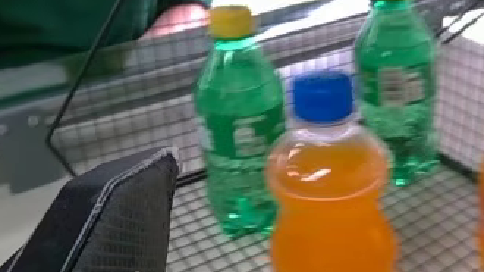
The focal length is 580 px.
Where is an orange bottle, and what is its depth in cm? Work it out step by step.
Location: (333, 250)
Endpoints: (274, 229), (387, 222)
Apparent size = sqrt((387 - 274)^2 + (229 - 222)^2) = 113 px
Physical size: about 5.2 cm
Depth = focal length * physical size / apparent size = 580 * 5.2 / 113 = 26.7 cm
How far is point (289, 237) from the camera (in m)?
0.26
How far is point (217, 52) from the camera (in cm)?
35.9
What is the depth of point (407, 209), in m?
0.42
